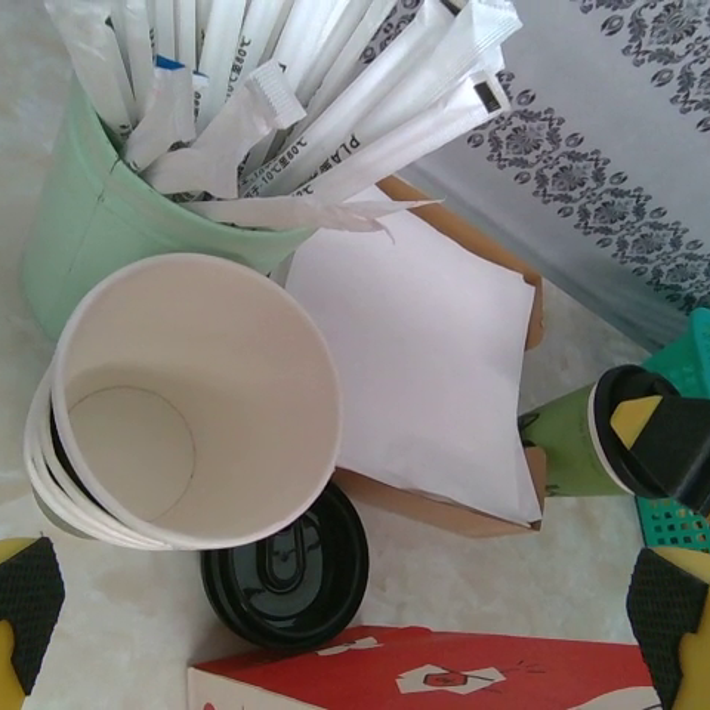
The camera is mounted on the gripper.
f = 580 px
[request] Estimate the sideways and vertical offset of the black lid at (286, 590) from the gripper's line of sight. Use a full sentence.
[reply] Lining the jaws up with the black lid at (286, 590) requires a translation of 31 millimeters left and 171 millimeters down.
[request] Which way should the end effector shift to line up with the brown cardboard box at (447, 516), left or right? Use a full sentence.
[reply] The brown cardboard box at (447, 516) is positioned to the gripper's right.
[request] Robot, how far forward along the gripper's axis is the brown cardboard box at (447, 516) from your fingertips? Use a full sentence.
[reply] Ignoring sideways offset, the brown cardboard box at (447, 516) is ahead of the fingertips along the gripper's pointing direction by 218 millimeters.
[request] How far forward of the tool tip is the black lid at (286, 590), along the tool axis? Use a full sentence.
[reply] The axial distance from the jaws to the black lid at (286, 590) is 151 millimeters.
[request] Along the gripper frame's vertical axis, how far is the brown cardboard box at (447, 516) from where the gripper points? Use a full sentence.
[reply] In the gripper's own frame, the vertical correction needed to align with the brown cardboard box at (447, 516) is 178 millimeters down.
